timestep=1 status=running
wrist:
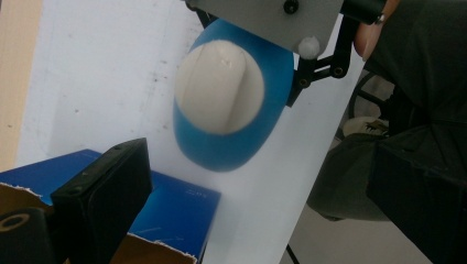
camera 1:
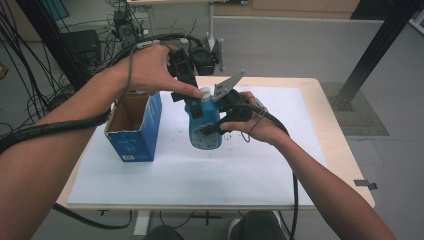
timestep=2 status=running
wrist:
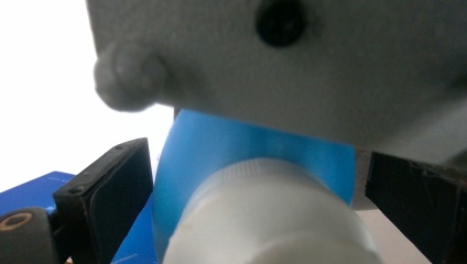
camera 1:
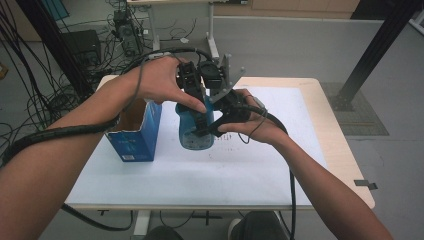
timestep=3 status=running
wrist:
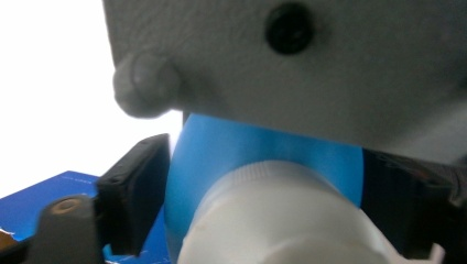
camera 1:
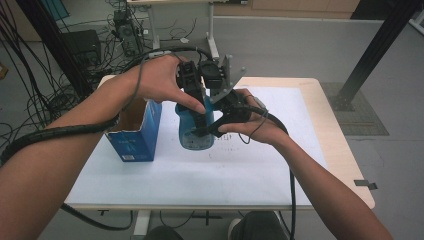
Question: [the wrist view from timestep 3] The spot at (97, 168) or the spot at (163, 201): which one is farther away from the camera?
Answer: The spot at (97, 168).

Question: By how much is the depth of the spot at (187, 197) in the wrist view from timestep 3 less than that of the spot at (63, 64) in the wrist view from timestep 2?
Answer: 250 millimeters.

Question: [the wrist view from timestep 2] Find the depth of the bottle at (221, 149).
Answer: 87 millimeters.

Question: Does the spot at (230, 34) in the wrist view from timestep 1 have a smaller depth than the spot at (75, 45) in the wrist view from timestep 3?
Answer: Yes.

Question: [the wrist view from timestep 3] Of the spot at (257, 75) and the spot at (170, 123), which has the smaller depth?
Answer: The spot at (257, 75).

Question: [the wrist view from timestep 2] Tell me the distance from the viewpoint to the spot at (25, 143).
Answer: 371 millimeters.

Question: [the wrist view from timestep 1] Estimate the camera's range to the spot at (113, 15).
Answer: 371 millimeters.

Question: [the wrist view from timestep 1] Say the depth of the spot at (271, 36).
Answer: 94 millimeters.

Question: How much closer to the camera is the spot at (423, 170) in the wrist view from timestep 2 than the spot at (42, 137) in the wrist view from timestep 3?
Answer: 310 millimeters.

